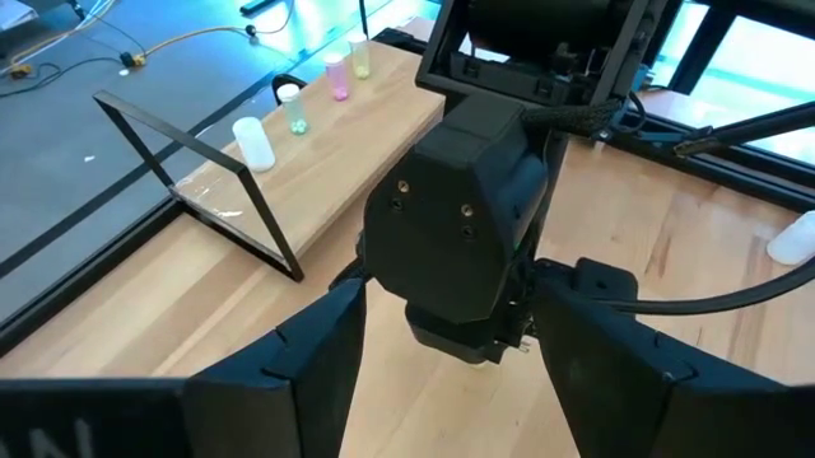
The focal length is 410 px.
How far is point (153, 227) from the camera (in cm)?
50.8
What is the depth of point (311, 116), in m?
0.570
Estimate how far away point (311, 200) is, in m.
0.480
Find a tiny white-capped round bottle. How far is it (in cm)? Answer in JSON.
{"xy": [287, 90], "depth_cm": 51.3}
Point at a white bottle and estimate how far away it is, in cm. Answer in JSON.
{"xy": [247, 127], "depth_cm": 47.1}
